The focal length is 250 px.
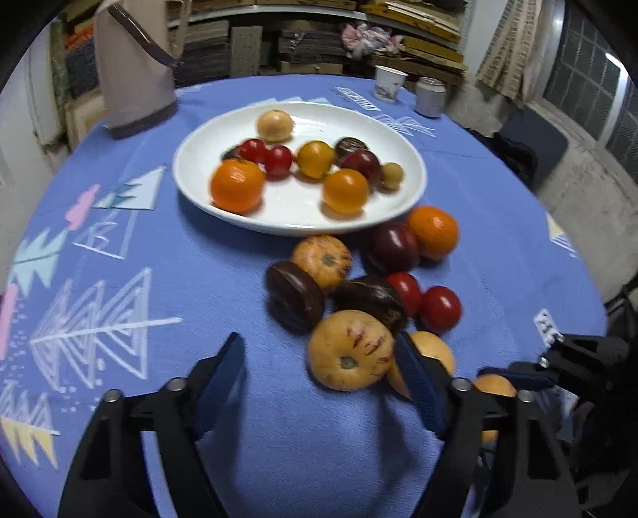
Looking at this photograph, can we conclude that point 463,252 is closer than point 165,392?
No

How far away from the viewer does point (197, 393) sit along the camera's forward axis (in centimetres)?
6.8

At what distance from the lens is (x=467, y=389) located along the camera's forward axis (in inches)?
2.67

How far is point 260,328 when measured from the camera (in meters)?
0.150

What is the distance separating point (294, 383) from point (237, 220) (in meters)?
0.108

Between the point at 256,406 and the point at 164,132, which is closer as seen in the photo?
the point at 256,406

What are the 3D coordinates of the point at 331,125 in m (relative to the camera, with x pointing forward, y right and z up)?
(0.299, 0.016, 0.203)

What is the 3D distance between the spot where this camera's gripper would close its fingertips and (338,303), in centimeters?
2.3

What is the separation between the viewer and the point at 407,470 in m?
0.105

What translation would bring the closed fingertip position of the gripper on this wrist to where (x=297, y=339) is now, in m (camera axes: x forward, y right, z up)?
(0.018, -0.014, -0.008)

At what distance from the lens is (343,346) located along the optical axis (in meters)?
0.117

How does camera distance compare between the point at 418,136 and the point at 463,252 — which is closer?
the point at 463,252

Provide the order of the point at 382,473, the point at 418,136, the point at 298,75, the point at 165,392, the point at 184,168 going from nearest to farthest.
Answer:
the point at 165,392 → the point at 382,473 → the point at 184,168 → the point at 418,136 → the point at 298,75

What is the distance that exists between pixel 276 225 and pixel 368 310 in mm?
76

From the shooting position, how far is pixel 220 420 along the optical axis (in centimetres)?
11.5

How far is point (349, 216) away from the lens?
0.203 meters

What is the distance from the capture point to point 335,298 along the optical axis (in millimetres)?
144

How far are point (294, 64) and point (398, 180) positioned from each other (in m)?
1.333

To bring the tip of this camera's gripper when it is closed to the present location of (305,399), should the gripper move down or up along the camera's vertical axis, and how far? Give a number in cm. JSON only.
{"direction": "down", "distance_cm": 3.9}

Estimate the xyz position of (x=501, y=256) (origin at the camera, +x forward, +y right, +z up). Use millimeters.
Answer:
(215, 198, 17)

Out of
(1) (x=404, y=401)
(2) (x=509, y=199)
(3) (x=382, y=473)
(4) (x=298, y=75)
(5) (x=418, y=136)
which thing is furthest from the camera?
(4) (x=298, y=75)

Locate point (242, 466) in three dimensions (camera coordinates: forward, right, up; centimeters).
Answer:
(10.0, -4.4, -11.0)

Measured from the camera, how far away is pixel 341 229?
0.158 meters

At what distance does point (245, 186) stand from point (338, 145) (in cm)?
12.4

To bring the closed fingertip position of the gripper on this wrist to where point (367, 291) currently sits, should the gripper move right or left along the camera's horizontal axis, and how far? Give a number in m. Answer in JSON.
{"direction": "right", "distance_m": 0.026}

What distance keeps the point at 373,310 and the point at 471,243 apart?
165mm

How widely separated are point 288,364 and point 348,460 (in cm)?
7.0
